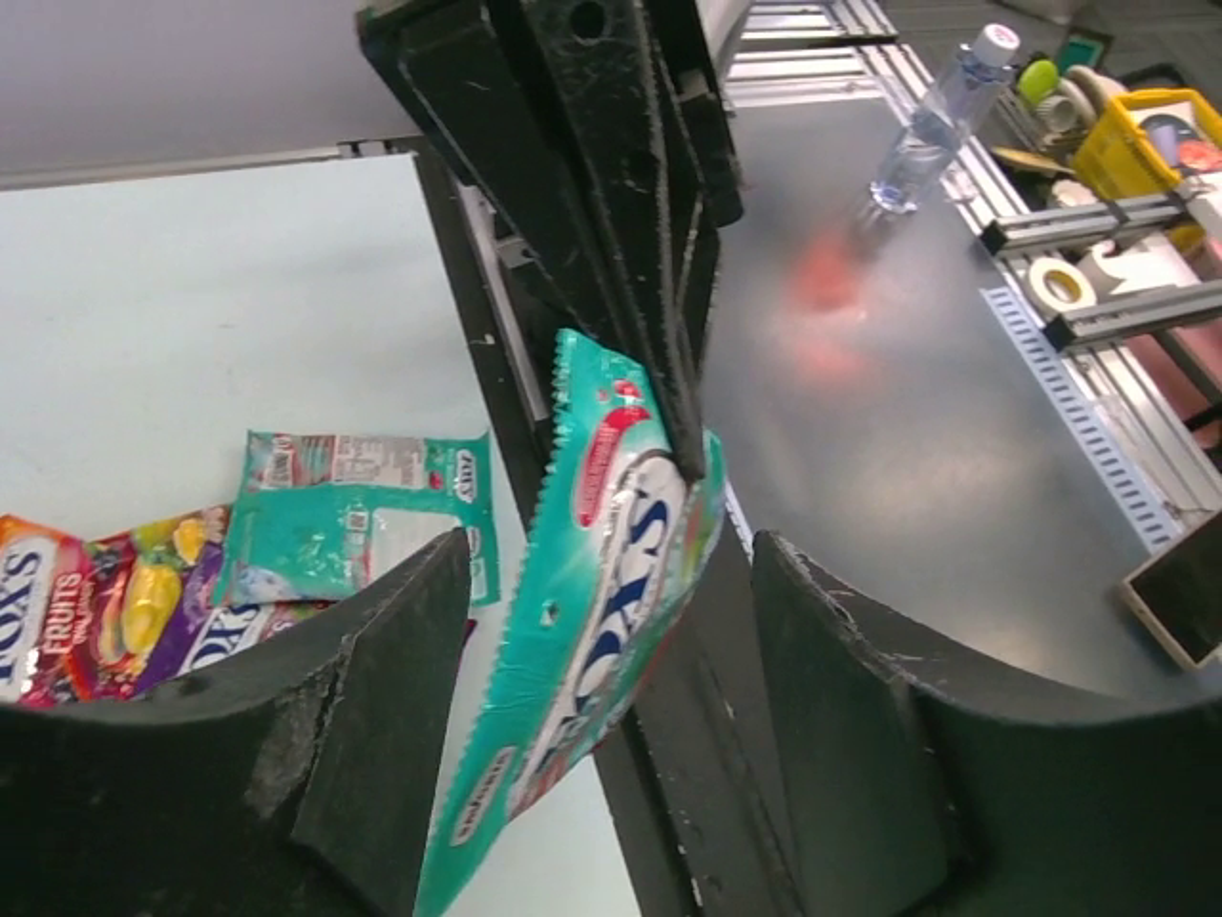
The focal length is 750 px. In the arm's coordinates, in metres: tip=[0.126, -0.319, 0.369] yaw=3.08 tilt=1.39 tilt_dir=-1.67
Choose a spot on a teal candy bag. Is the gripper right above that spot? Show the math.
Teal candy bag: at (329, 507)
Where the gripper would land: (593, 592)
Offset right in the image ≈ -0.135 m
Offset up in the image ≈ 0.152 m
Image right, in the arm's axes = (cos(yaw), sin(yaw)) = (cos(3.08), sin(3.08)) = (-0.998, 0.062)
Image up, in the arm's axes = (-sin(yaw), cos(yaw)) = (-0.062, -0.998)
Move = offset right × image right + offset up × image up = -0.135 × (-0.998, 0.062) + 0.152 × (-0.062, -0.998) = (0.125, -0.160) m
New position = tip + move = (0.126, -0.319) + (0.125, -0.160) = (0.251, -0.479) m
Distance to move = √(0.125² + (-0.160)²) = 0.203 m
Lined up (within 0.02 m)? 0.203 ≥ 0.02, so no
